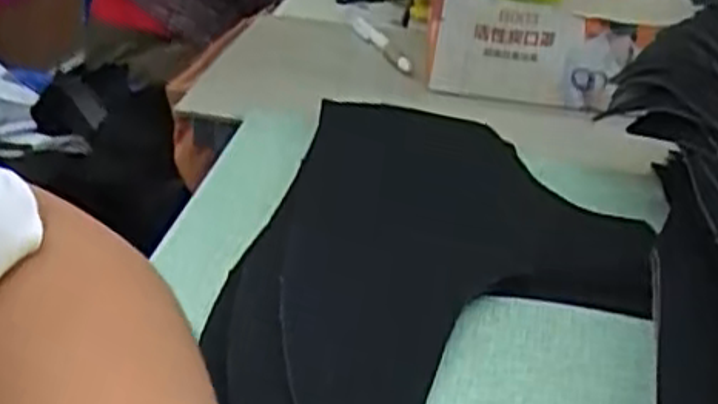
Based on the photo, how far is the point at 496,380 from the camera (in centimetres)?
36.3

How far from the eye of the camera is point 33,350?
0.844 ft

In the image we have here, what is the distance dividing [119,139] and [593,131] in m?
0.637

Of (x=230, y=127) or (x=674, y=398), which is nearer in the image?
(x=674, y=398)

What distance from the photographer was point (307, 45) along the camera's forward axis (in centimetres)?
81.3

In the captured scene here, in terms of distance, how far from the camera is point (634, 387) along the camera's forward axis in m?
0.369

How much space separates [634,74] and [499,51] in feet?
0.438

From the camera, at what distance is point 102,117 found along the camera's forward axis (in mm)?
1051

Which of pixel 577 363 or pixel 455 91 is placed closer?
pixel 577 363

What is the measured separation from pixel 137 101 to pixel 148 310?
794mm

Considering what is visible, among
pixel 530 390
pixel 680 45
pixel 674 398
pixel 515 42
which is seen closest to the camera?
pixel 674 398

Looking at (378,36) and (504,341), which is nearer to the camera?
(504,341)

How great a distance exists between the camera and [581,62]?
646mm

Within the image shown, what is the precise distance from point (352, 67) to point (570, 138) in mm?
235

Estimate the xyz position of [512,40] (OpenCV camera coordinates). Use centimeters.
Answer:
(10.7, -11.2, 63.9)

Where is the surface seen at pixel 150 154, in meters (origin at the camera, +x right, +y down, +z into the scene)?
(-0.233, -0.053, 1.035)

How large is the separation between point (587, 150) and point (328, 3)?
1.132 feet

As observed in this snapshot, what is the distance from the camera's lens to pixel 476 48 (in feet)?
2.197

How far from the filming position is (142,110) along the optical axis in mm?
1038

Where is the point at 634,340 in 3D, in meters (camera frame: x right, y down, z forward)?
(0.122, 0.061, 0.406)

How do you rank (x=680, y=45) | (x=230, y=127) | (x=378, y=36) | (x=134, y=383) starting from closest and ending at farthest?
(x=134, y=383), (x=680, y=45), (x=230, y=127), (x=378, y=36)

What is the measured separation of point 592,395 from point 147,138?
0.767 m

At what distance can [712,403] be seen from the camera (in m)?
0.308
